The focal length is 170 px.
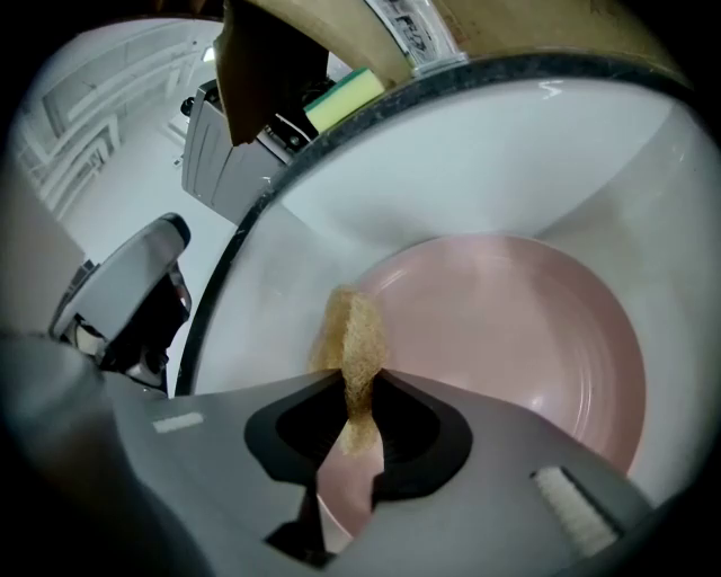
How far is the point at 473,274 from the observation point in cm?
14.2

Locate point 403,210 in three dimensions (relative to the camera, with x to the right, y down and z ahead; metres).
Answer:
(0.040, -0.073, 0.152)

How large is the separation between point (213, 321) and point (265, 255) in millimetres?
92

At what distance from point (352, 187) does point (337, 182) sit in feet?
0.050

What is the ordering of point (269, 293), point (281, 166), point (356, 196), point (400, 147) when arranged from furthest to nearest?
point (281, 166), point (269, 293), point (356, 196), point (400, 147)

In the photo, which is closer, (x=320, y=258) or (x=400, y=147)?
(x=400, y=147)

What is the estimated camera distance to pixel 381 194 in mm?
146

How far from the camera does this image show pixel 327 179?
148mm

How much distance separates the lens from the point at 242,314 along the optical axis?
158 mm

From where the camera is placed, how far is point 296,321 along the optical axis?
185 mm

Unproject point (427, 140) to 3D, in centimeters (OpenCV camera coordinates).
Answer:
(4.6, -10.3, 9.4)

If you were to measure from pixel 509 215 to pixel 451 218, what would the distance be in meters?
0.053

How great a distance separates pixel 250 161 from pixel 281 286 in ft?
1.455

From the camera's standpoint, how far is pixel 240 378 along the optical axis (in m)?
0.145

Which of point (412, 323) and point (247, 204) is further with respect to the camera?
point (247, 204)

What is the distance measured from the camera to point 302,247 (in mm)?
203

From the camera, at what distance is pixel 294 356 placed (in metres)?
0.175
